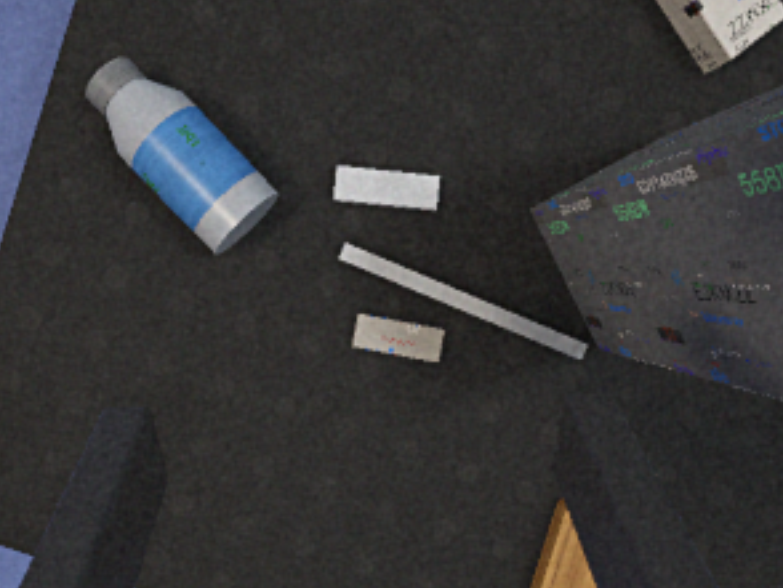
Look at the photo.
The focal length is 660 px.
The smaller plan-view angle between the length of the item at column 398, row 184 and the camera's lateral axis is 6°.
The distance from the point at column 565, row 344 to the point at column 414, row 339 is 3.5 inches.
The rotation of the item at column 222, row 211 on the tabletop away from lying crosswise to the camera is 47°.
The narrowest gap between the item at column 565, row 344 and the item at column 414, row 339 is 0.6 inches.
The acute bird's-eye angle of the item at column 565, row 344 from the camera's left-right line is 23°.
